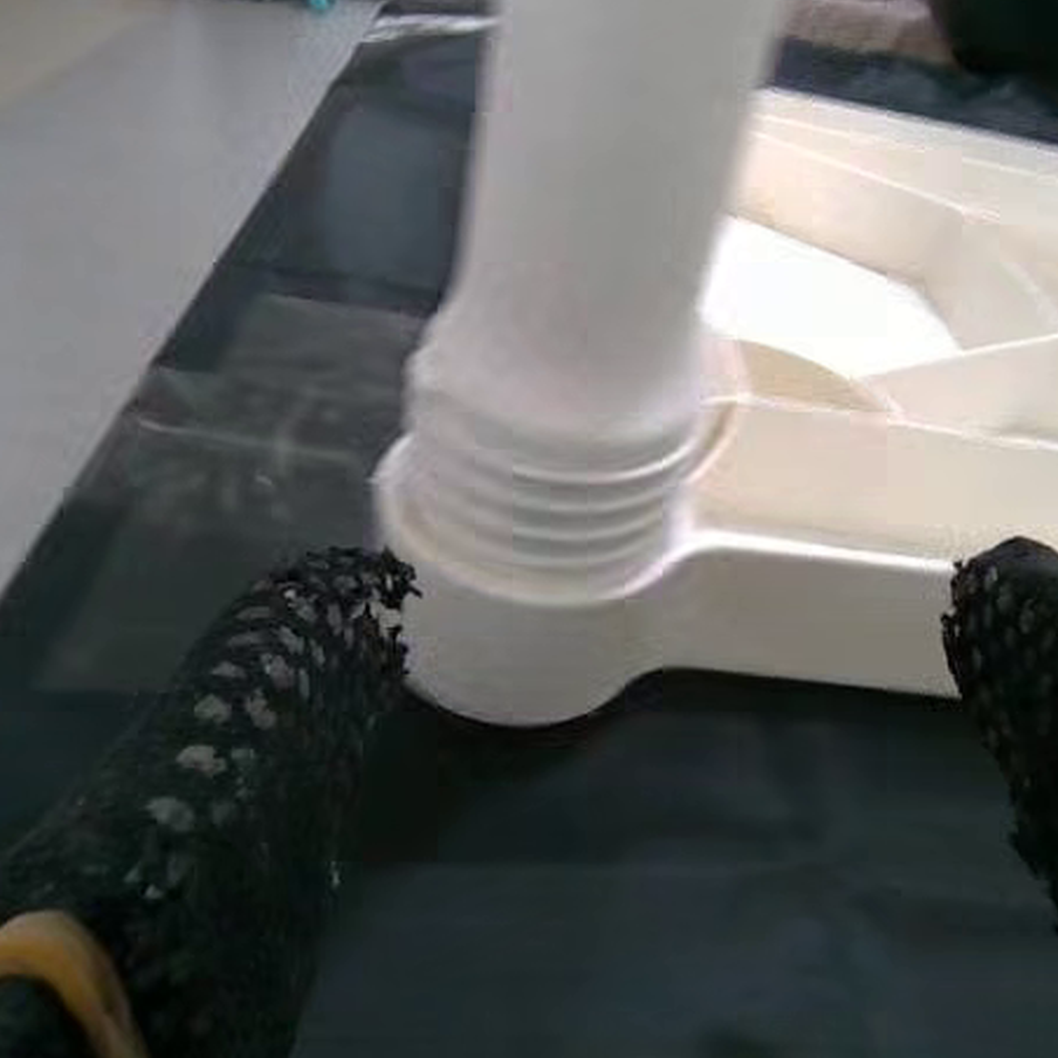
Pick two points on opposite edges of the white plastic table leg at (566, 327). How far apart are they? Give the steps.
True span ≈ 3.9 cm
Endpoints: (445, 305), (705, 354)
Apparent span = √((705 - 445)² + (354 - 305)²) = 265 px
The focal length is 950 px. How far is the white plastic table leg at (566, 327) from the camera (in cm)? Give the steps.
Distance from the camera = focal length · true span / apparent span = 950 · 3.9 / 265 = 14.0 cm
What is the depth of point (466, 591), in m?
0.154
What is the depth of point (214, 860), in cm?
6.0
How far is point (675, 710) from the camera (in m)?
0.170
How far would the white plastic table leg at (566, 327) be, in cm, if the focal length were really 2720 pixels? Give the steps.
Distance from the camera = focal length · true span / apparent span = 2720 · 3.9 / 265 = 40.0 cm
